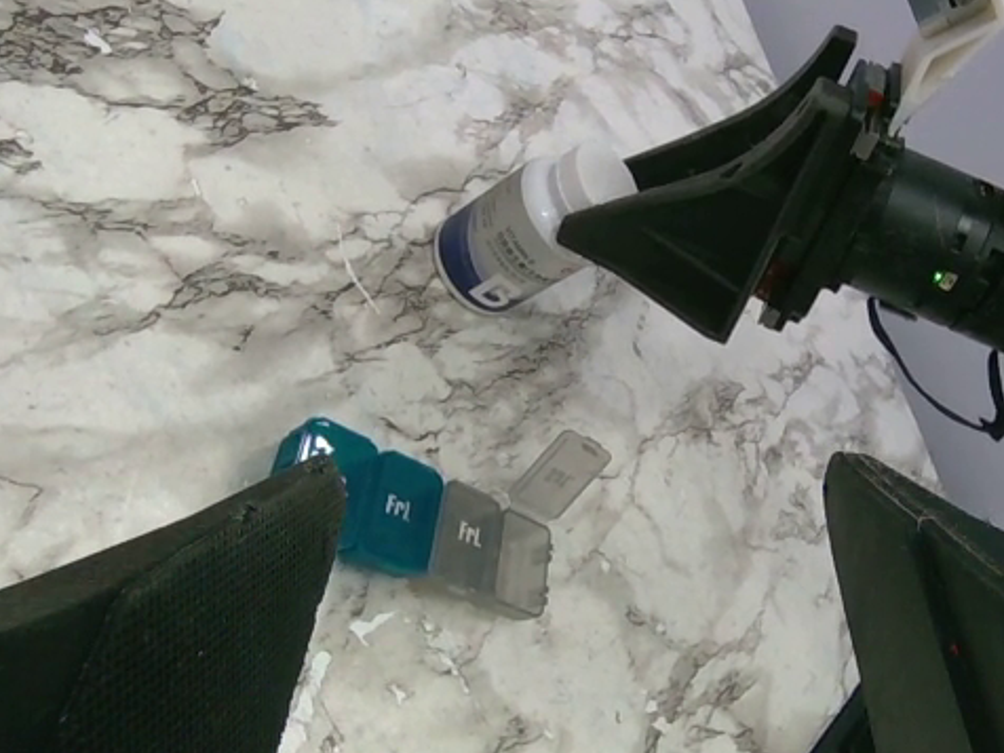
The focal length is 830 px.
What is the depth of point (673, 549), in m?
0.435
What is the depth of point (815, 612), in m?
0.523
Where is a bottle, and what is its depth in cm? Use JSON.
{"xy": [496, 252], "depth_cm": 34.3}
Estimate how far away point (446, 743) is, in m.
0.295
